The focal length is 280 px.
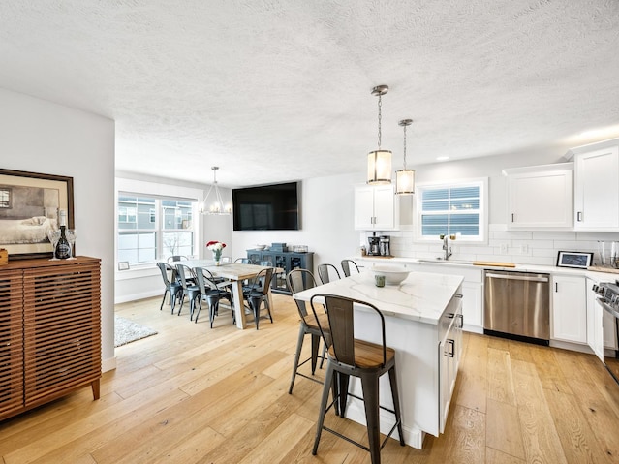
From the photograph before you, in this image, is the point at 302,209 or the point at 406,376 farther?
the point at 302,209

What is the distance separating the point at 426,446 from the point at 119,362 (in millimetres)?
2969

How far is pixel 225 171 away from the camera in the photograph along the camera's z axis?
5141 mm

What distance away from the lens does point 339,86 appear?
6.84 feet

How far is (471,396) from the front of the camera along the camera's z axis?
236 cm

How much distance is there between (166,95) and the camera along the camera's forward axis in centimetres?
223

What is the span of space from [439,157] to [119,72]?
154 inches

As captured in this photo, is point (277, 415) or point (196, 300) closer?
point (277, 415)

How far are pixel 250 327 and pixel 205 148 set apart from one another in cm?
254

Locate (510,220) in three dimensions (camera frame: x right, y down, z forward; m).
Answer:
(2.74, -0.16, 3.78)

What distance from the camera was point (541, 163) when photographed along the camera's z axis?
12.3 ft

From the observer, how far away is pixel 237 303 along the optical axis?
13.0 ft

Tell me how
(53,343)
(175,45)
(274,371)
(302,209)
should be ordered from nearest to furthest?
1. (175,45)
2. (53,343)
3. (274,371)
4. (302,209)

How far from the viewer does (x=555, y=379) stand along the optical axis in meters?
2.63

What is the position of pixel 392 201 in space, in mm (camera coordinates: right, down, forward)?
(1388, -516, 4626)

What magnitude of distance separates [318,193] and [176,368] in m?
4.06

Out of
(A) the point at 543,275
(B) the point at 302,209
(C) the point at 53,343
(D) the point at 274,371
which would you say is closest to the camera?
(C) the point at 53,343

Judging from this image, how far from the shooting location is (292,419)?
2.06m

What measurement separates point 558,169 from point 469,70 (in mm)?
2601

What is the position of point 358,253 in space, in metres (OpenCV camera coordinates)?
(0.95, 0.41, 5.34)

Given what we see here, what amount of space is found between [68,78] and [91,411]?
2489 mm

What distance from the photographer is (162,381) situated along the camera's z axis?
8.49 feet

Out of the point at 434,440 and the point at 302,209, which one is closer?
the point at 434,440
